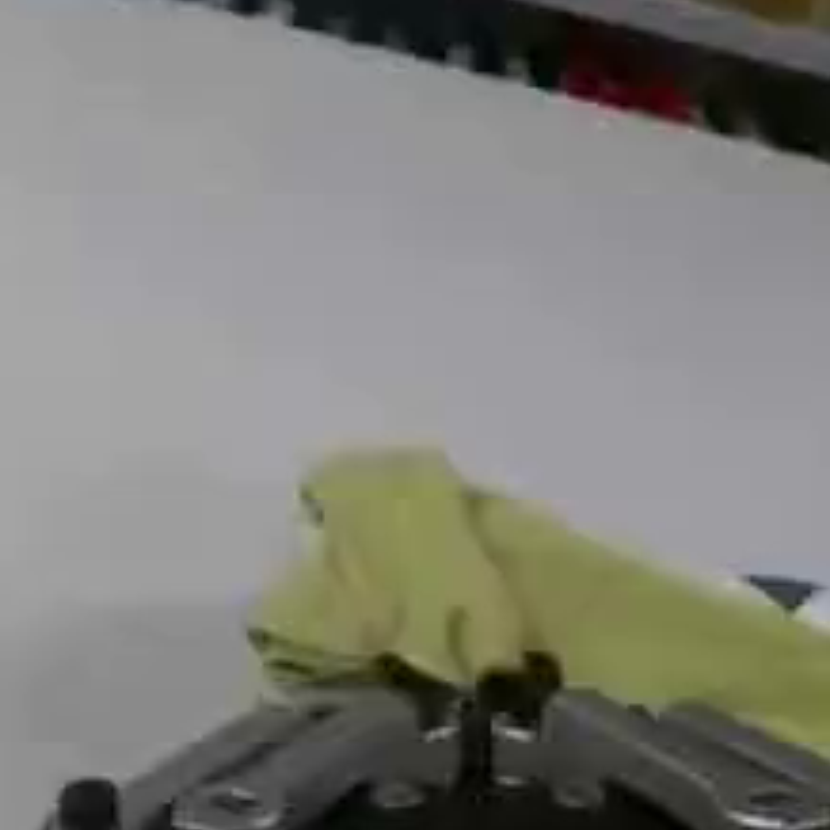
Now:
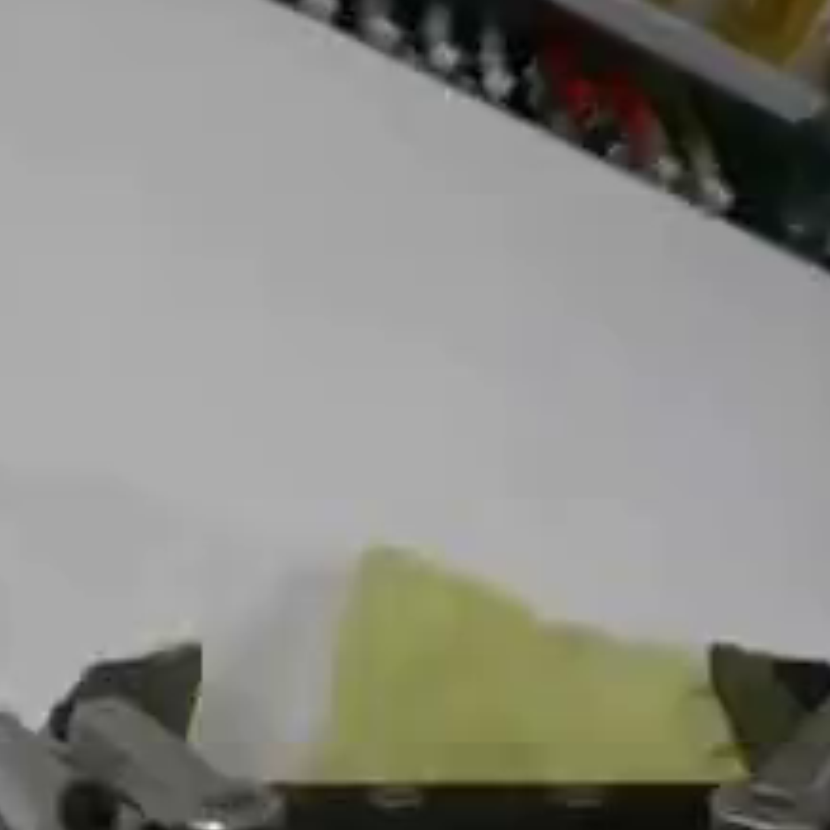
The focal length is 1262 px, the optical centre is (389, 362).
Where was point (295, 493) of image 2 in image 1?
[196, 358]
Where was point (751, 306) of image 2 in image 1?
[721, 192]
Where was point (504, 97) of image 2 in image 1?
hidden
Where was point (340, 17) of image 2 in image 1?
hidden
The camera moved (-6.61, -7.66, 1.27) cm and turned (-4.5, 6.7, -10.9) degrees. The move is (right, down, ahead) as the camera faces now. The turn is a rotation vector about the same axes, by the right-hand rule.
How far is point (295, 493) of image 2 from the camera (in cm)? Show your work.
In image 1: (196, 358)
Lens distortion: small
Corrected for the turn = (196, 358) rotated by (4.5, -6.7, 10.9) degrees = (55, 206)
Shift in y = 206 - 493 = -287 px
Pixels from centre = 206 - 362 = -156 px
Depth = (focal length × move down - pixels from centre × move ahead) / shift = (1262 × (-7.66) - (-156) × 1.27) / (-287) = (-9666.92 - (-198.12)) / (-287) = -9468.8 / (-287) = 33.0 cm
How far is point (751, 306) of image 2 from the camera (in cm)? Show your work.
In image 1: (721, 192)
Lens distortion: small
Corrected for the turn = (721, 192) rotated by (4.5, -6.7, 10.9) degrees = (606, 147)
Shift in y = 147 - 306 = -159 px
Pixels from centre = 147 - 362 = -215 px
Depth = (focal length × move down - pixels from centre × move ahead) / shift = (1262 × (-7.66) - (-215) × 1.27) / (-159) = (-9666.92 - (-273.05)) / (-159) = -9393.87 / (-159) = 59.1 cm
